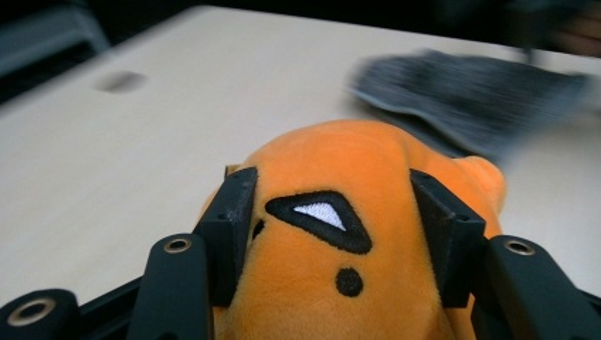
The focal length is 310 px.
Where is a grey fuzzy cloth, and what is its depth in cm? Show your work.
Position in the image: (468, 102)
Endpoints: (352, 91), (563, 119)
Span in the image = sqrt((563 - 352)^2 + (119 - 91)^2) = 213 px
Real span: about 17.9 cm
Depth = focal length * real span / span in the image = 310 * 17.9 / 213 = 26.1 cm
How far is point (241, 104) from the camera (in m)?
0.320
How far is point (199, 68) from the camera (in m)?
0.379
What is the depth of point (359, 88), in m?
0.286
